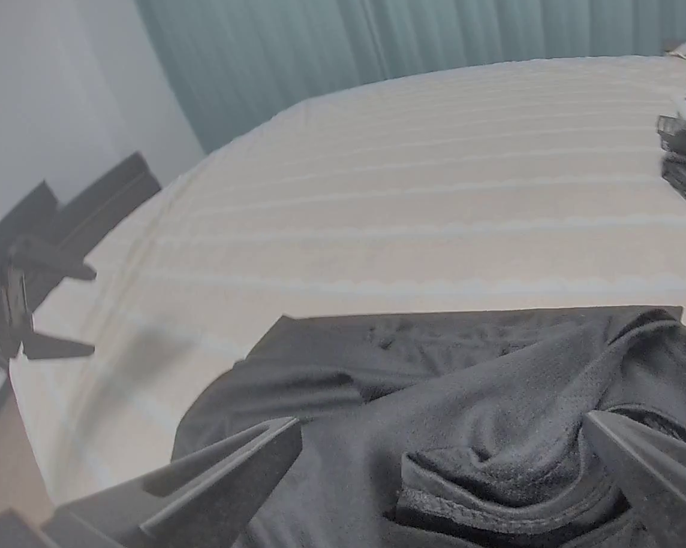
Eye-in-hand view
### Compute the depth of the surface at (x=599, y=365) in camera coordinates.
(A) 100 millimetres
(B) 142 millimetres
A

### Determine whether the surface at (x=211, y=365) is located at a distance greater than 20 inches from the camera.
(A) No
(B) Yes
A

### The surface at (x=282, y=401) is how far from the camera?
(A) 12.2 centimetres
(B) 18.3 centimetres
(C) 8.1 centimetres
B

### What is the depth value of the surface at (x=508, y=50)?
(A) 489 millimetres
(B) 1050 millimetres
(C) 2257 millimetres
B

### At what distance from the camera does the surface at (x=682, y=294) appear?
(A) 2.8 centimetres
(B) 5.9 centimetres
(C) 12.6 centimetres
C

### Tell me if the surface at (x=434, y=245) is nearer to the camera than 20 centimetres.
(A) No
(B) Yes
A

